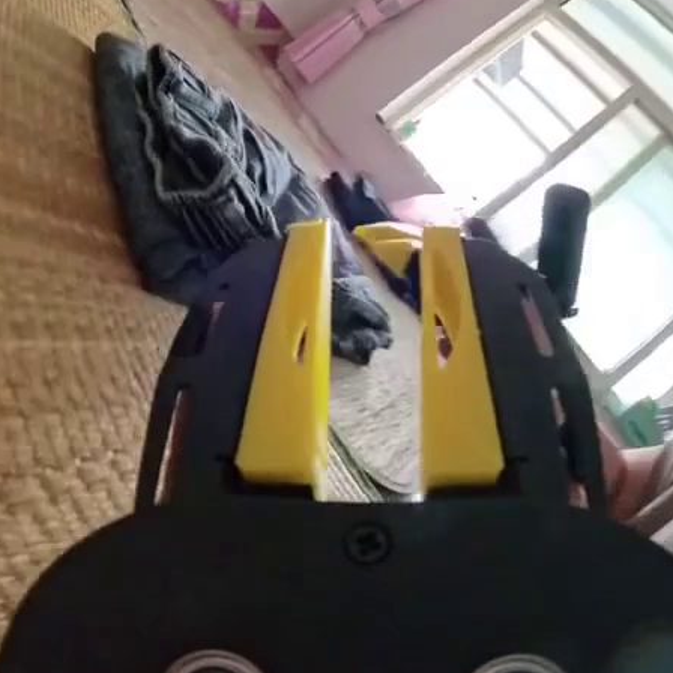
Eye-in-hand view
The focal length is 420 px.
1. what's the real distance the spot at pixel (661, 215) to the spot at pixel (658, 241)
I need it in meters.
about 0.18m
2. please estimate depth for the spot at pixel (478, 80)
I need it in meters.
about 2.60m
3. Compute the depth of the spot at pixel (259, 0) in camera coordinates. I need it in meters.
about 2.30m
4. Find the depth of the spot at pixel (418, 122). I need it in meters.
about 2.73m
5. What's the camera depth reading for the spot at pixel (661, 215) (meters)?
about 2.29m
